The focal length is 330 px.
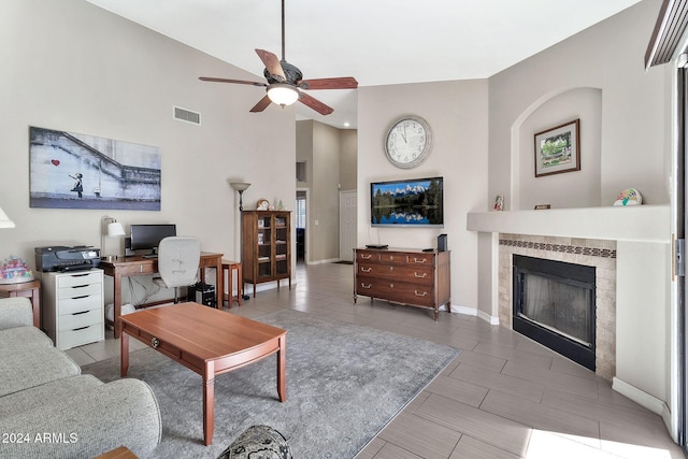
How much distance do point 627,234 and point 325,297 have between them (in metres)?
3.91

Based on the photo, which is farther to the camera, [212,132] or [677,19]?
[212,132]

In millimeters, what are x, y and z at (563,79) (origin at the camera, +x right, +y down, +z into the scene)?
(2068, -1416, 3135)

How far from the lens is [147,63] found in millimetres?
4125

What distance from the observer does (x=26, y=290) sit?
115 inches

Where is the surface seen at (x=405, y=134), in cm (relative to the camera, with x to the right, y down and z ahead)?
(87, -133, 469)

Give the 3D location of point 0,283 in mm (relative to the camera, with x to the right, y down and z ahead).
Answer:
(-2963, 464, 2875)

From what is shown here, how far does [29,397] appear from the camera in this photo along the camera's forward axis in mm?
1465

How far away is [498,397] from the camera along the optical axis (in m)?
2.32

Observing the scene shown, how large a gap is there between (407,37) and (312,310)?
3481 millimetres

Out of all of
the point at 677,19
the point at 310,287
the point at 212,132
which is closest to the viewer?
the point at 677,19

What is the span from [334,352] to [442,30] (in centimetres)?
334

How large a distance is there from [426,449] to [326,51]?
4.05m

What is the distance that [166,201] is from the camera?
438 centimetres

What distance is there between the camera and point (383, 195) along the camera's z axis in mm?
4844

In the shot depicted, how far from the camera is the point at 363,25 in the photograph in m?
3.42

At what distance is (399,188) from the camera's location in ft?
15.4

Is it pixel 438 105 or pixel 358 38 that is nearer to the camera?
pixel 358 38

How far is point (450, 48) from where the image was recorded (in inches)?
144

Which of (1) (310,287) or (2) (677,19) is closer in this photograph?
(2) (677,19)

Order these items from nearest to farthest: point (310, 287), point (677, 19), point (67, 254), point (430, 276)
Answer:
point (677, 19) → point (67, 254) → point (430, 276) → point (310, 287)

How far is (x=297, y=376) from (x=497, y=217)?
8.53 ft

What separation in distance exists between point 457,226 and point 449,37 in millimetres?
2190
